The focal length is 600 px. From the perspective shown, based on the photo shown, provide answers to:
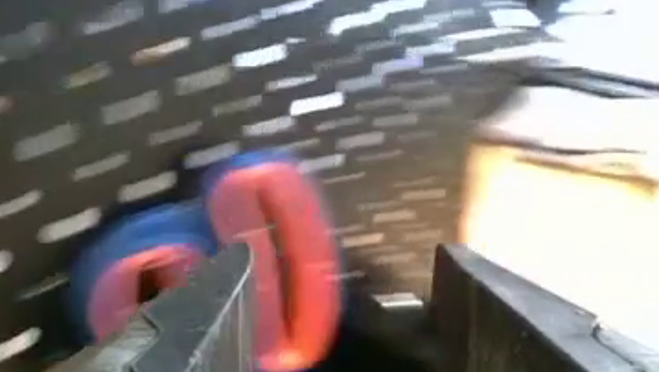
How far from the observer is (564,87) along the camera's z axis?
741 mm

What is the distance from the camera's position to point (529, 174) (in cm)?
61.0

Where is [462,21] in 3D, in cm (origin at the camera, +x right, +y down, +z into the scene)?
(5.7, -7.1, 25.8)

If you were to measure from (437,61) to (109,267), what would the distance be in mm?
162

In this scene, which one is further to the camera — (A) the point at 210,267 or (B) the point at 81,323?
(B) the point at 81,323

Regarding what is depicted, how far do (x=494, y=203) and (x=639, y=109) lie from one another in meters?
0.230

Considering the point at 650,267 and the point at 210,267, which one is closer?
the point at 210,267

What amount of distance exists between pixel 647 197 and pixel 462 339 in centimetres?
54.3

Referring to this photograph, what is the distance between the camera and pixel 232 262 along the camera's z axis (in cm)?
9.5

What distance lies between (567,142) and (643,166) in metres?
0.074

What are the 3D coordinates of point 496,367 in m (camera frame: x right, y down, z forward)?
(0.022, 0.024, 0.082)

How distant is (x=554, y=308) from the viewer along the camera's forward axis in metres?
0.080

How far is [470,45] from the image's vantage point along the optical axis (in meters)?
0.269

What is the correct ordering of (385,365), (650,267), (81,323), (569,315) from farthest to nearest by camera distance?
(650,267) → (385,365) → (81,323) → (569,315)

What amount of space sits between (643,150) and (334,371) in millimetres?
487

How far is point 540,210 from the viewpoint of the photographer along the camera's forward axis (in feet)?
1.817

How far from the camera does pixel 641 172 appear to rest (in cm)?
57.2

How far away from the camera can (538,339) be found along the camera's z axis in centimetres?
7.1

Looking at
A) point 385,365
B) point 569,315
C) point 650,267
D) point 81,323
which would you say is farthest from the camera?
point 650,267

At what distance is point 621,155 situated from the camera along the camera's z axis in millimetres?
586

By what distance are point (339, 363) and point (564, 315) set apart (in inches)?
5.62

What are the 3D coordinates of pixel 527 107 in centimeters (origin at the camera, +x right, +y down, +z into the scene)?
(22.5, -9.0, 70.1)
